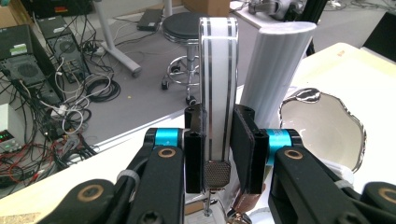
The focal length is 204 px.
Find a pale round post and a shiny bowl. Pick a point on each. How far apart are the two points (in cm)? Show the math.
Pale round post: at (275, 70), depth: about 8.2 cm
Shiny bowl: at (322, 126), depth: about 30.3 cm
Difference in the image plane: about 16.1 cm
Depth difference = 30.3 - 8.2 = 22.1 cm
Straight-line distance = sqrt(difference in the image plane^2 + depth difference^2) = sqrt(16.1^2 + 22.1^2) = 27.3 cm
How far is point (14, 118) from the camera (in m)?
1.07
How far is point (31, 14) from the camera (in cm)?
200.0
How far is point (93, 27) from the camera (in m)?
1.92
